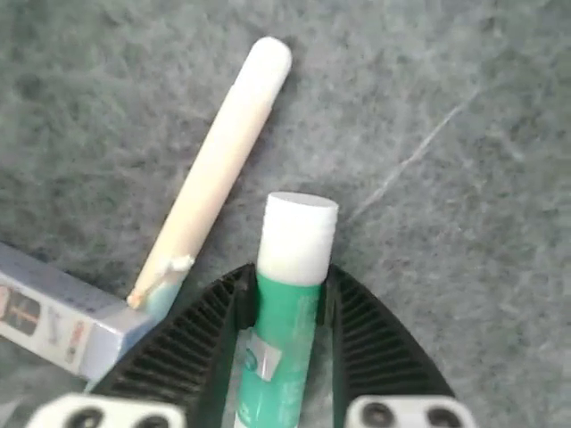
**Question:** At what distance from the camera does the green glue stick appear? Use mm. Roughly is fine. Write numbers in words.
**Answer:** One hundred ten millimetres

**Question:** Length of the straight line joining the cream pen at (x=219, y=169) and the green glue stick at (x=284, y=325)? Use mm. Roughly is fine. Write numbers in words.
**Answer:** Forty-six millimetres

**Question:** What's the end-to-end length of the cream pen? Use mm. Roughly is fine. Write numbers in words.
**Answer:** Eighty-five millimetres

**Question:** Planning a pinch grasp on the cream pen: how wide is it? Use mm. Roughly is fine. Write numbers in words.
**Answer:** Thirteen millimetres

